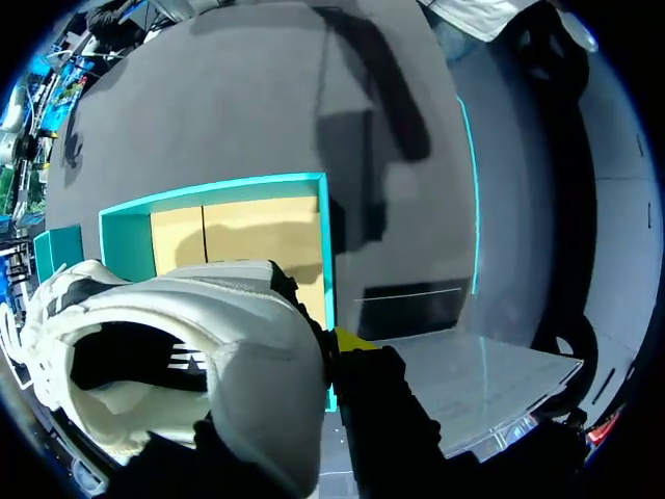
**How far into the scene is the surface at [506, 199], counting from the camera? Round it.**
13 inches

**Please report the distance between the lens and the surface at [165, 176]. Round it.**
13 inches

**Work out how far the surface at [176, 141] is from the camera's viewpoint. Round it.**
13 inches

